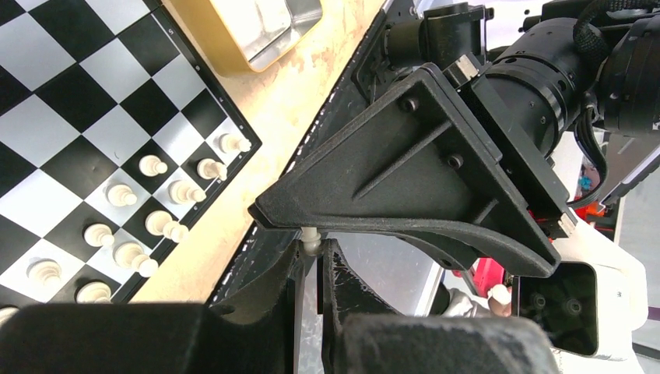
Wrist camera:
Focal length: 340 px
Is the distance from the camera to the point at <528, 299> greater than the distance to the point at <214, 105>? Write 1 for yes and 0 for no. 0
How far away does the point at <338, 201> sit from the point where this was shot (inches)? It's about 5.1 inches away.
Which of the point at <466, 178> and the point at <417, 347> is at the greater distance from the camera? I think the point at <466, 178>.
